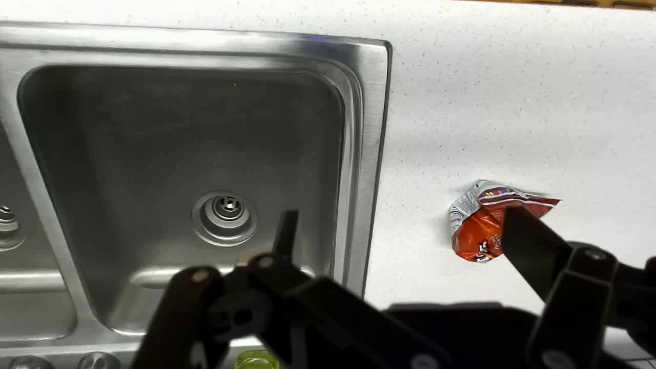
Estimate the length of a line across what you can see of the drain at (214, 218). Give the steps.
Physical span ≈ 11.2 cm
Edges: (191, 218), (257, 218)
Span in pixels = 257 - 191 = 66 px
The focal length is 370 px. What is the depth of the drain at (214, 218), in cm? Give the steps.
Distance = focal length × physical span / span in pixels = 370 × 11.2 / 66 = 62.8 cm
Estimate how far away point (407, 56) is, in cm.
41.5
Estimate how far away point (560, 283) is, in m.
0.095
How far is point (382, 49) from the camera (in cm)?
40.4
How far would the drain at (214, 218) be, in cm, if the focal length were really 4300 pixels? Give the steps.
Distance = focal length × physical span / span in pixels = 4300 × 11.2 / 66 = 729.7 cm
